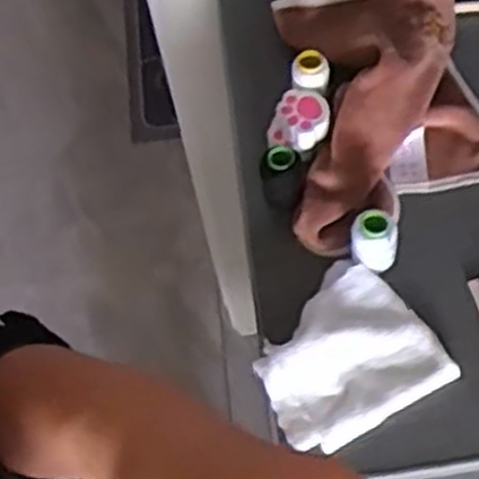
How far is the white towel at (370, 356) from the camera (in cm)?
59.0
